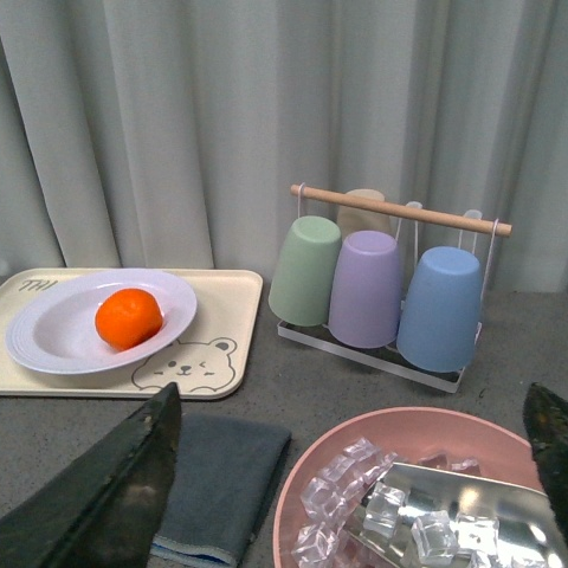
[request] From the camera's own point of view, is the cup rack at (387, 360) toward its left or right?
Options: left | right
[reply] right
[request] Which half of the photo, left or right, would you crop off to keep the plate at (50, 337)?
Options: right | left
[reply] right
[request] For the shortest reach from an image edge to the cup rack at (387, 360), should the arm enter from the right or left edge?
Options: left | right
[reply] right
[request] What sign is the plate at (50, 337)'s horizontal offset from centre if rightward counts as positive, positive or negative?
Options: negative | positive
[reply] negative
